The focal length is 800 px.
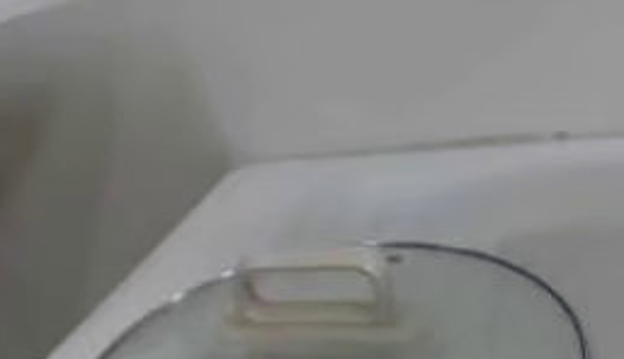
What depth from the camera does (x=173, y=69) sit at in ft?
2.590

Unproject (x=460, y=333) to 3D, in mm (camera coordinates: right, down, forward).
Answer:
(85, 88, 449)

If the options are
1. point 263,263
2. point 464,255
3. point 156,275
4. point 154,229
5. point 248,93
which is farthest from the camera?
point 154,229

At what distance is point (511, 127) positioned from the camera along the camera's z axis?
0.731 m

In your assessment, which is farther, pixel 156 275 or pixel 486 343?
pixel 156 275

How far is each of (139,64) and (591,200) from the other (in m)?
0.449

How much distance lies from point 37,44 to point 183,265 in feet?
1.102

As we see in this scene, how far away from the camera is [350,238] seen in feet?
1.979

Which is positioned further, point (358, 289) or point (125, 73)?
point (125, 73)

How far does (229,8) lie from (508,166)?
0.296m

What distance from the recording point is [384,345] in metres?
0.451

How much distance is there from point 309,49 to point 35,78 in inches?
11.40

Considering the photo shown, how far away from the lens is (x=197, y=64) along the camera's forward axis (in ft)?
2.568

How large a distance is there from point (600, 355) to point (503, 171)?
0.284m

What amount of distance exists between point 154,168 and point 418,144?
0.275m

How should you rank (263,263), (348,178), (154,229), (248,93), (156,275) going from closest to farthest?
(263,263), (156,275), (348,178), (248,93), (154,229)

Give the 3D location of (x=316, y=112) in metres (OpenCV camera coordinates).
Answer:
(0.006, -0.064, 0.772)

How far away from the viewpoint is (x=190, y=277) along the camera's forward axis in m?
0.585

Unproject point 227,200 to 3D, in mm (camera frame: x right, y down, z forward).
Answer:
(-75, 19, 719)

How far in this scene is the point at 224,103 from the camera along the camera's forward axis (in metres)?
0.790

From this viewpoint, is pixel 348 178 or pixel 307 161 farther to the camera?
pixel 307 161

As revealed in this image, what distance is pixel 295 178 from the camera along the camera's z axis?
743 millimetres

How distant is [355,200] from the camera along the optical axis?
66.9 cm
